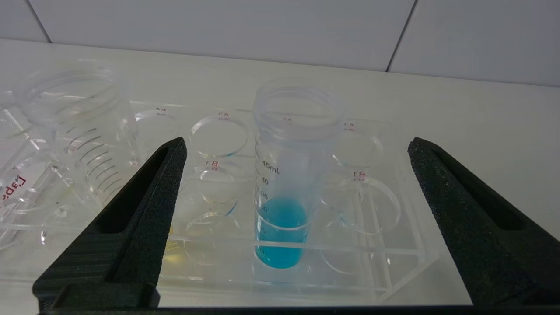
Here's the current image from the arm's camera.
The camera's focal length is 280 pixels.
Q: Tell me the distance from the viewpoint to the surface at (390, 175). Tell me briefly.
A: I'd estimate 9.6 inches.
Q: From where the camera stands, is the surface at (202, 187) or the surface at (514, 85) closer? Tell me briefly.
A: Should be the surface at (202, 187).
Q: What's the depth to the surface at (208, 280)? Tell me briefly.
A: It's about 6.9 inches away.
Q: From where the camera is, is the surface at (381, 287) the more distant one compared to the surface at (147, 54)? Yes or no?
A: no
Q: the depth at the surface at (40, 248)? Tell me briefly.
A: I'd say 6.9 inches.
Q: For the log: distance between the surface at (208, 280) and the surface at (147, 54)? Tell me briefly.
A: 11.0 inches or so.
